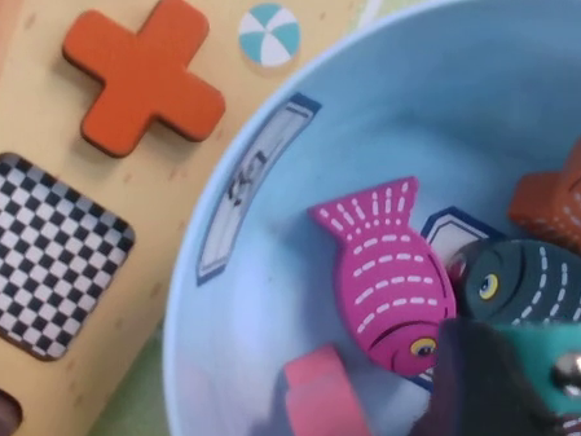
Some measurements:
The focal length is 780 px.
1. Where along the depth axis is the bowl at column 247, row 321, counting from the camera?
Depth: 16 cm.
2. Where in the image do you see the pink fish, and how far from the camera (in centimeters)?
column 383, row 274, 15 cm
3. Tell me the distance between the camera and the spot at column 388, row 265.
I'd say 15 cm.
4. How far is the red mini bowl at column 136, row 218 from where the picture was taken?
I can't find the red mini bowl in this picture.
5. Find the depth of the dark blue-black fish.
15 cm, roughly.
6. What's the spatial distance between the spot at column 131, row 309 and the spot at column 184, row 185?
Close to 3 cm.
